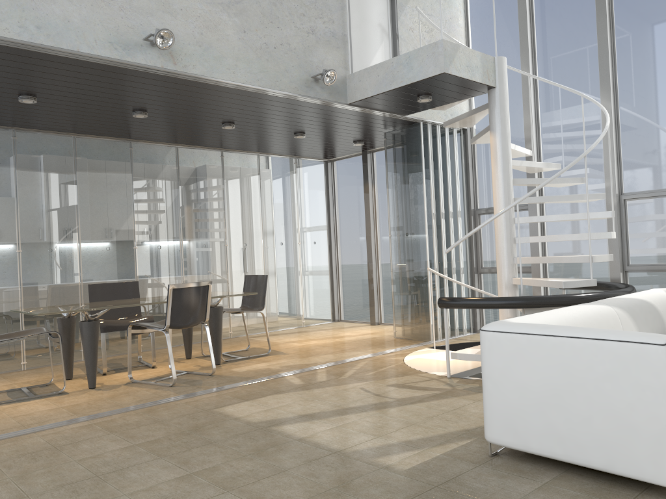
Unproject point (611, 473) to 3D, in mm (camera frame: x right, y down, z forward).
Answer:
(1332, 1076, 2762)

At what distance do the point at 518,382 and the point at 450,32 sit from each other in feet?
18.7

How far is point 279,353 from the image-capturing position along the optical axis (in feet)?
21.9

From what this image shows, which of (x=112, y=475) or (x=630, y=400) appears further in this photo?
(x=112, y=475)

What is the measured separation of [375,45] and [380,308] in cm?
404

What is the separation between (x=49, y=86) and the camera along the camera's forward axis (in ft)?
16.4

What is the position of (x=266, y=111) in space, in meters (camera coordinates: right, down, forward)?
(-0.71, -1.49, 6.21)

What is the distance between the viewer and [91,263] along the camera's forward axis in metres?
6.95

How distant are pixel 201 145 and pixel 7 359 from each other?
3.54 m

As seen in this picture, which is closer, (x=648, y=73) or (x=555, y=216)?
(x=555, y=216)

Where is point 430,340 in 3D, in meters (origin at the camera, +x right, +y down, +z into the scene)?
(1.17, 1.10, 6.96)

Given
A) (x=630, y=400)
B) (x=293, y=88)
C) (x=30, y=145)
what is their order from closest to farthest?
(x=630, y=400) → (x=293, y=88) → (x=30, y=145)

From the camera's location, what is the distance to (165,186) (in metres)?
7.63

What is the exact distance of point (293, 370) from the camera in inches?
223

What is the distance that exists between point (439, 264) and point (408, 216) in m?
0.72

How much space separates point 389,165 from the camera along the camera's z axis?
24.3 feet

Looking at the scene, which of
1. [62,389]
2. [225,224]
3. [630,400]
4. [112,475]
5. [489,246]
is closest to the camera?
[630,400]

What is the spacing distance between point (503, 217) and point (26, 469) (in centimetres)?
449

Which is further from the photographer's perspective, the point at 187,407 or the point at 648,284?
the point at 648,284

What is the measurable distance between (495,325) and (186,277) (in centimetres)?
557

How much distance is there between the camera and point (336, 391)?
470 cm

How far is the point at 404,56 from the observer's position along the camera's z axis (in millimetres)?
5489

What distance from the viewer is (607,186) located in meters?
6.24
